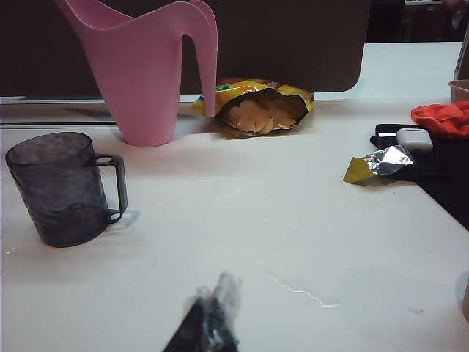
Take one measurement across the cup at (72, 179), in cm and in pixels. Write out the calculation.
Actual span ≈ 11.5 cm
Opposite edges: (52, 133), (97, 234)
Span in the image = √((97 - 52)² + (234 - 133)²) = 111 px
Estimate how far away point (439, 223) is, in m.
0.36
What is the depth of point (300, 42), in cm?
66.3
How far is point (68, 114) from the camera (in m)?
0.71
